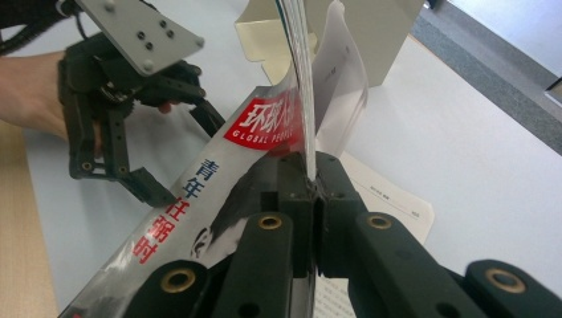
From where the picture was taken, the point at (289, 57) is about 388 mm away.
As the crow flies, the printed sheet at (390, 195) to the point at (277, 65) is 215 mm.
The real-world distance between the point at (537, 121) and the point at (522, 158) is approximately 1360 mm.
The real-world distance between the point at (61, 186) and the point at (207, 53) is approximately 228 mm.
